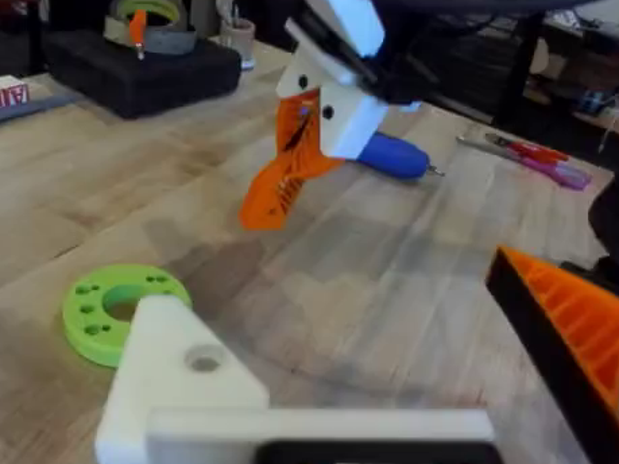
Determine whether the holder @ (89, 310) or the spot at pixel (506, 238) is closer to the camera.
The holder @ (89, 310)
In this image, which is closer: the spot at pixel (436, 161) or the spot at pixel (389, 73)?
The spot at pixel (389, 73)
whether the spot at pixel (603, 26) is farther from the viewer than the spot at pixel (379, 153)
Write 1 for yes and 0 for no.
1
What is the depth value of the spot at pixel (111, 47)?
24.6 inches
How far back from the lens is the spot at pixel (407, 188)?
25.2 inches
What's the as-the-crow-flies distance from the holder @ (89, 310) to the spot at pixel (379, 153)?
16.3 inches
